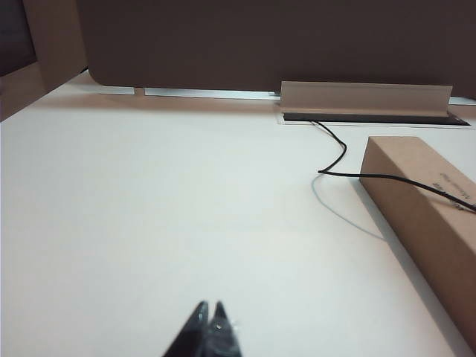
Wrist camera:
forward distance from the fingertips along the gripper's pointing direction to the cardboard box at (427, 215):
19 cm
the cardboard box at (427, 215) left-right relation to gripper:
right
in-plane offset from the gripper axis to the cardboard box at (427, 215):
right: 17 cm / down: 10 cm
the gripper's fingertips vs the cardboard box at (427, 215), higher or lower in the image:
lower
